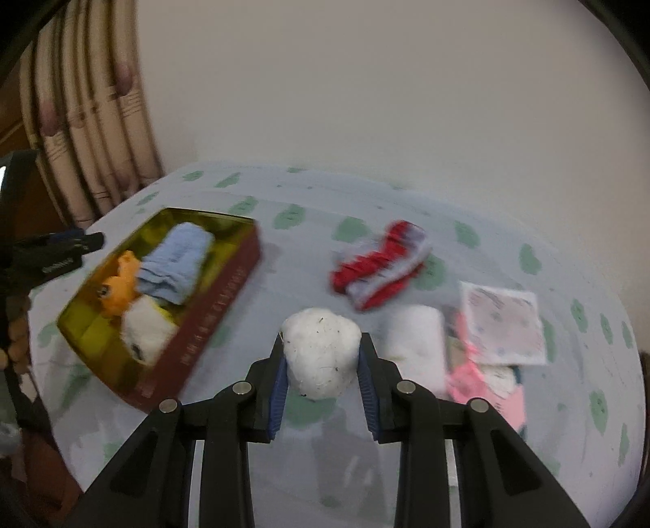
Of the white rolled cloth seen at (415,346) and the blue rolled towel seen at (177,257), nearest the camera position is the white rolled cloth.
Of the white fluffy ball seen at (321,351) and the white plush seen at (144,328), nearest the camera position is the white fluffy ball.
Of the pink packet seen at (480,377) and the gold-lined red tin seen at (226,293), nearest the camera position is the pink packet.
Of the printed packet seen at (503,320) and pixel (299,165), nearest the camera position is the printed packet seen at (503,320).
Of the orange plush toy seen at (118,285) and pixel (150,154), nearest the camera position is the orange plush toy seen at (118,285).
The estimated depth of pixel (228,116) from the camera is 0.476m.
